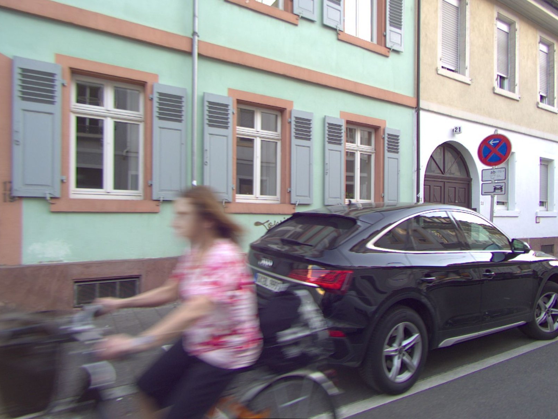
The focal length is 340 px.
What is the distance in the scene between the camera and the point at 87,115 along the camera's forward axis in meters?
5.05

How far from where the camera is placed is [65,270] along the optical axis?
474cm

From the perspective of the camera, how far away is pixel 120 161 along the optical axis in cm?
1049

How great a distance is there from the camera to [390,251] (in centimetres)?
296

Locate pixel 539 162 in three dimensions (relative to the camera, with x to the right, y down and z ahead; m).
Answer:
(9.15, -1.58, 12.19)

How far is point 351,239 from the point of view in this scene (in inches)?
115

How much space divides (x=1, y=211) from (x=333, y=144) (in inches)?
222

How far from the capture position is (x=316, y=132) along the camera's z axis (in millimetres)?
7022

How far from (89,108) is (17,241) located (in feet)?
6.79

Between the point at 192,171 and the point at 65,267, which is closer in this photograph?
the point at 65,267

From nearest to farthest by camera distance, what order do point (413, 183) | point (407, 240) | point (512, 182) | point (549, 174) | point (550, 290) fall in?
point (407, 240) → point (550, 290) → point (413, 183) → point (512, 182) → point (549, 174)

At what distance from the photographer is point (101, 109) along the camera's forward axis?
5171mm

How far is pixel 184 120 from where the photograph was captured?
5664 millimetres

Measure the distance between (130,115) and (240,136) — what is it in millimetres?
1894

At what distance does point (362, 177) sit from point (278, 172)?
2630 millimetres

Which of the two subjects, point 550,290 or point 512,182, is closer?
point 550,290

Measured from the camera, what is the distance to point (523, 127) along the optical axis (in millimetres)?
11294

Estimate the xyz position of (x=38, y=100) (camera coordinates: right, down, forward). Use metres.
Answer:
(-3.20, -1.40, 4.55)

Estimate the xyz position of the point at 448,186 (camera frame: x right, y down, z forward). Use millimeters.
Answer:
(4775, -625, 9746)

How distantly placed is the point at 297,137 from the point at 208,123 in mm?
1796

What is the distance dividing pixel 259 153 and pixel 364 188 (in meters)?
2.81

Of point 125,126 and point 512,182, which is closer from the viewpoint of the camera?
point 125,126

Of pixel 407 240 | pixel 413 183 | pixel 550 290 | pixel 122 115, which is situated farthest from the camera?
pixel 413 183
